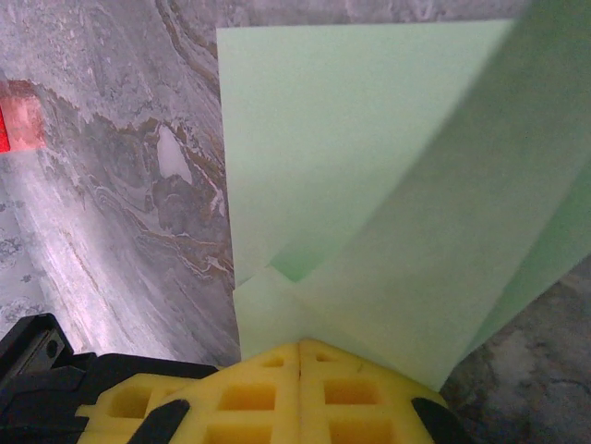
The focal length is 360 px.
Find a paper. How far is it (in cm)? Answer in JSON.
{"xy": [404, 191], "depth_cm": 5.9}
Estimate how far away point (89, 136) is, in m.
0.171
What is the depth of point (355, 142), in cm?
6.4
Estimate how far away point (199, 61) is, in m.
0.090
